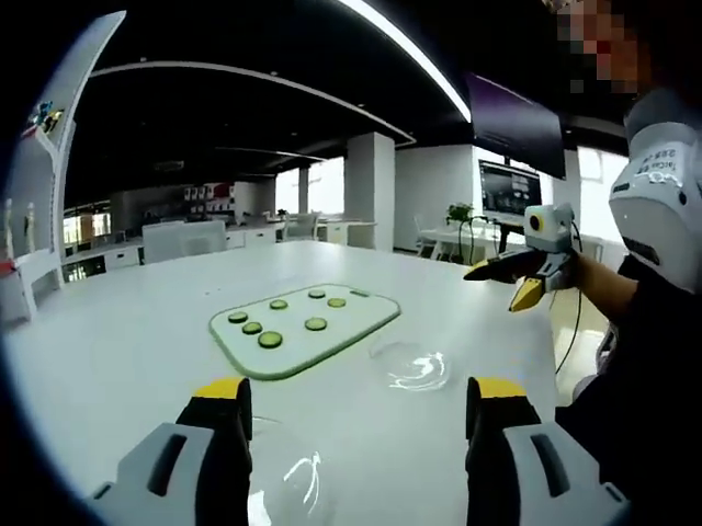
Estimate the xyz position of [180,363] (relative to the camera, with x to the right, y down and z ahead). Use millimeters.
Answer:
(-215, 116, 201)

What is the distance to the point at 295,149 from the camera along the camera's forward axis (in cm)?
502.0

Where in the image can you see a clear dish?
(287, 488)

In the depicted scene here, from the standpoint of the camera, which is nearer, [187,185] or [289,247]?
[289,247]

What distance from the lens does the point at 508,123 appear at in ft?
2.117

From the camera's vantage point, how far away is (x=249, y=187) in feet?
18.141

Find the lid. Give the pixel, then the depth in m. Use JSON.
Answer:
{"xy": [409, 366], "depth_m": 0.241}

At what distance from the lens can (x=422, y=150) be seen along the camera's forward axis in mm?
4741

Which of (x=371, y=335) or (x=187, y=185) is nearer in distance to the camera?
(x=371, y=335)

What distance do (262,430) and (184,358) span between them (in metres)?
0.154

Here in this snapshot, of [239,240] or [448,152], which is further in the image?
[448,152]

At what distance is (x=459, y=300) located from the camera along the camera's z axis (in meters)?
0.439

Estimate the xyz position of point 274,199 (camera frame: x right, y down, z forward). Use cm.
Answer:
(-234.4, -188.9, 602.3)

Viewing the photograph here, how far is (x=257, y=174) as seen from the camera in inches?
221.25

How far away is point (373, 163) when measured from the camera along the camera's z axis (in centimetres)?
424.9

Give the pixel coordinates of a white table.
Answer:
(121, 351)

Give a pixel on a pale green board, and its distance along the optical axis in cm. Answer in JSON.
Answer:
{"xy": [305, 328], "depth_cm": 31.2}

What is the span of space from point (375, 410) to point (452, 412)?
2.77 inches

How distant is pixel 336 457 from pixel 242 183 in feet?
21.574

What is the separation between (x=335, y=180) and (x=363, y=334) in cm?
581.7

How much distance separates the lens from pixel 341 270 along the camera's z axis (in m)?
0.667
